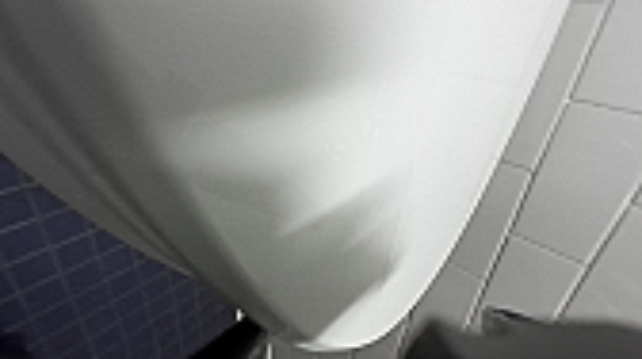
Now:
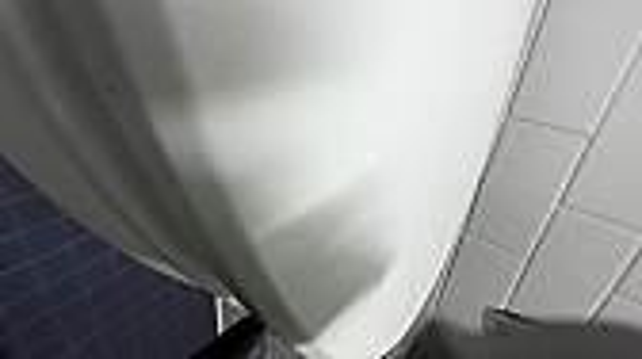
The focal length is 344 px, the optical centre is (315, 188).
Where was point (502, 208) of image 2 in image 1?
[557, 206]
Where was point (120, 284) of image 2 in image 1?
[139, 275]
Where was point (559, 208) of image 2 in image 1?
[632, 207]
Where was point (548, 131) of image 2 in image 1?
[619, 116]
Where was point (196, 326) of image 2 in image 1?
[215, 322]
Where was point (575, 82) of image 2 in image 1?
out of view
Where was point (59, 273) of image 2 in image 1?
[78, 260]
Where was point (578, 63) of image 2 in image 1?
out of view
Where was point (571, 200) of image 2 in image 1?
out of view
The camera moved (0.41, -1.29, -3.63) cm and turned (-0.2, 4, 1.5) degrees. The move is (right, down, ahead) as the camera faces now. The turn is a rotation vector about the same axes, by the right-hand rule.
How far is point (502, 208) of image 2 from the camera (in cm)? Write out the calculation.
Same point in image 1: (557, 206)
Lens distortion: small
Corrected for the turn = (557, 206) rotated by (0.2, -4, -1.5) degrees = (523, 198)
Disparity in x = 523 - 502 = 21 px
Pixels from centre = 523 - 315 = 208 px
Depth = (focal length × move right - pixels from centre × move ahead) / disparity = (344 × 0.41 - 208 × (-3.63)) / 21 = (141.04 - (-755.04)) / 21 = 896.08 / 21 = 42.7 cm
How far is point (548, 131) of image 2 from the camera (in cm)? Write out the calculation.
Same point in image 1: (619, 116)
Lens distortion: small
Corrected for the turn = (619, 116) rotated by (0.2, -4, -1.5) degrees = (577, 112)
Disparity in x = 577 - 548 = 29 px
Pixels from centre = 577 - 315 = 262 px
Depth = (focal length × move right - pixels from centre × move ahead) / disparity = (344 × 0.41 - 262 × (-3.63)) / 29 = (141.04 - (-951.06)) / 29 = 1092.1 / 29 = 37.7 cm
